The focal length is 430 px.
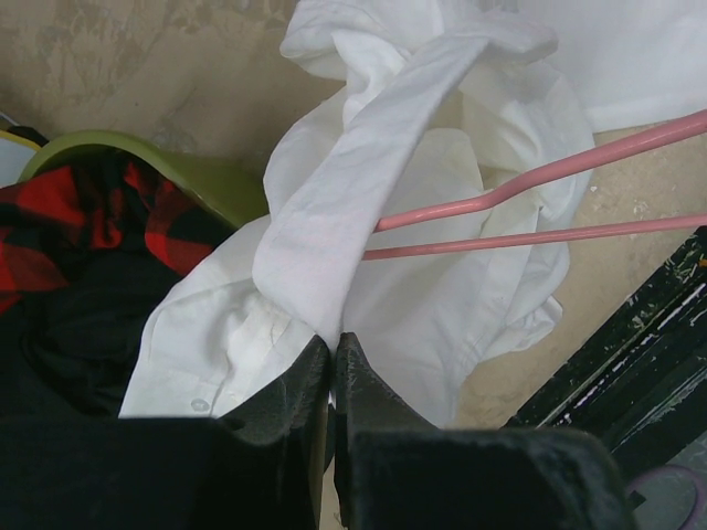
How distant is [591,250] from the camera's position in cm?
40.6

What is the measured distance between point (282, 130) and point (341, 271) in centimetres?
32.4

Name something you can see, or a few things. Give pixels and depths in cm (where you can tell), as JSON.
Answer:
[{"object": "green basket", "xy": [211, 170]}, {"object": "shirt", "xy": [333, 221], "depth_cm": 14.3}]

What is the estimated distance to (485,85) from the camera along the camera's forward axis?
0.251 metres

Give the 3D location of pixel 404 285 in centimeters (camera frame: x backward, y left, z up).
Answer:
(-22.1, -2.3, -0.9)

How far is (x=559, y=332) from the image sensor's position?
16.99 inches

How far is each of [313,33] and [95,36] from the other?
306 millimetres

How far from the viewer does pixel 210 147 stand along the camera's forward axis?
1.430 feet

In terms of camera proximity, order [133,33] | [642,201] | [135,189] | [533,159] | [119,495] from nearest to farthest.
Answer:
[119,495], [533,159], [135,189], [642,201], [133,33]

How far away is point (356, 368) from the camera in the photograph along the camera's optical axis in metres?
0.106

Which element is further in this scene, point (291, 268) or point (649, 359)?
point (649, 359)

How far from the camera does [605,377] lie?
1.427 ft

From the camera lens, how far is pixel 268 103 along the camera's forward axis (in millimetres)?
416

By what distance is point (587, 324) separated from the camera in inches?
16.75

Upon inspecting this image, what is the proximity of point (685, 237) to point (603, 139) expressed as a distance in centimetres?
12.1

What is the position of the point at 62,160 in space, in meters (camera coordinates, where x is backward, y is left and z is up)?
(-0.288, 0.201, 0.073)

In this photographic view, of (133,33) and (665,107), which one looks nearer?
(665,107)

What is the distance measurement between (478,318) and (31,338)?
0.313 meters
